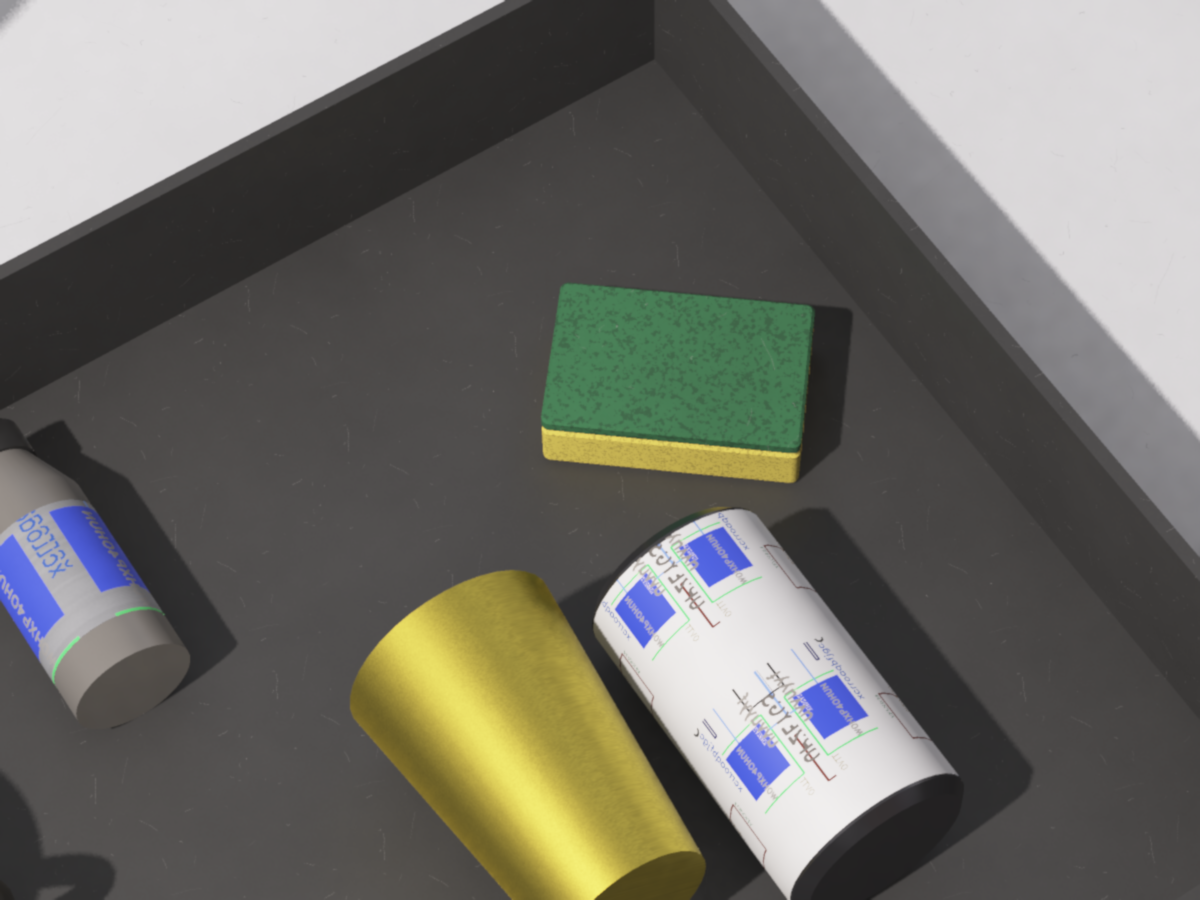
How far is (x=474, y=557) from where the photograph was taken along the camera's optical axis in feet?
3.712

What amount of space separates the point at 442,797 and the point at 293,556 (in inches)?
5.33

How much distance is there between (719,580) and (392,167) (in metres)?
0.228

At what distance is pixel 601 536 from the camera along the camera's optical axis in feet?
3.723

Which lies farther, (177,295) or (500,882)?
(177,295)

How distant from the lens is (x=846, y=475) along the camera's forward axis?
3.758ft

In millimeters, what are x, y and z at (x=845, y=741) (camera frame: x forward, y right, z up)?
(1022, 76, -90)

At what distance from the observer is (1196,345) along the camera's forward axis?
1173 millimetres

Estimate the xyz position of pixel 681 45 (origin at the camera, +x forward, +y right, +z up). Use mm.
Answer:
(1204, 30, 147)

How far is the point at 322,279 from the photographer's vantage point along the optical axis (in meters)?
1.189

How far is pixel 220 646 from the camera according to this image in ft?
3.660

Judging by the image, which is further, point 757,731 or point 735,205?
point 735,205

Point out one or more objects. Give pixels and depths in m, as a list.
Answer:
- can (776, 707): 1.030 m
- cup (523, 747): 1.016 m

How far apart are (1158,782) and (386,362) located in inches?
12.02

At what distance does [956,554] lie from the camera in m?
1.129

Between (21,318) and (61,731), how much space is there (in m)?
0.142

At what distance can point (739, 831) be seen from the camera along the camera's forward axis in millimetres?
1048

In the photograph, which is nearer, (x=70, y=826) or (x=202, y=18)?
(x=70, y=826)
